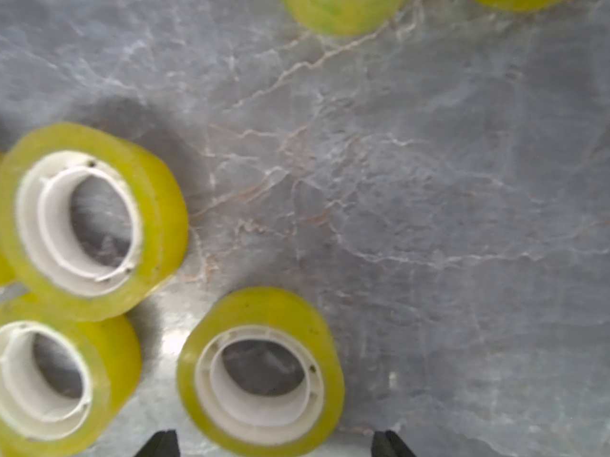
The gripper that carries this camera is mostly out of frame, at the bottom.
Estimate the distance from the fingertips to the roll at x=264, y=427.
0.7 cm from the fingertips.
